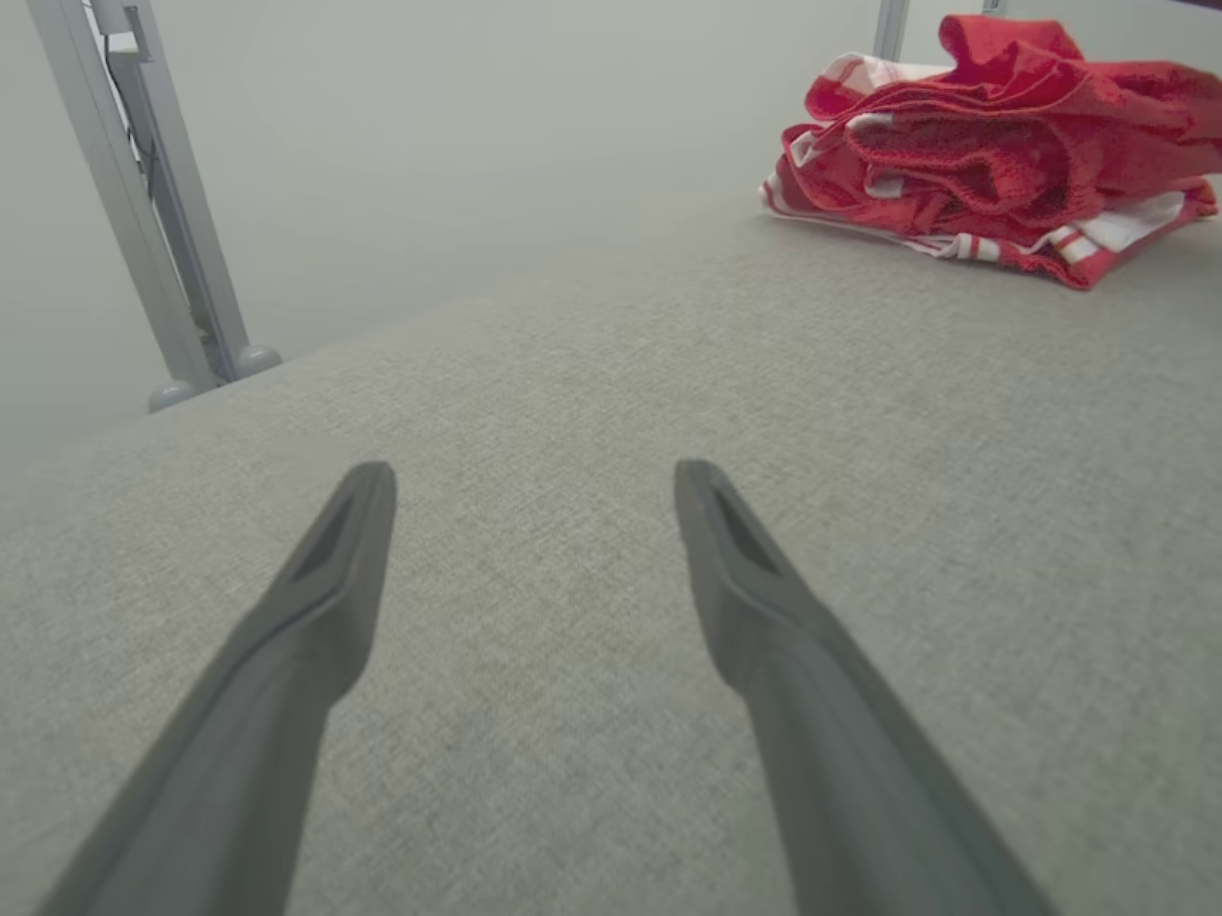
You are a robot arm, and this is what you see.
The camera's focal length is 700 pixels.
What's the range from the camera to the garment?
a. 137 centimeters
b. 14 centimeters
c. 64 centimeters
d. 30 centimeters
d
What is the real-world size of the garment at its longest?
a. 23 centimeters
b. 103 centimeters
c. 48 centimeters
a
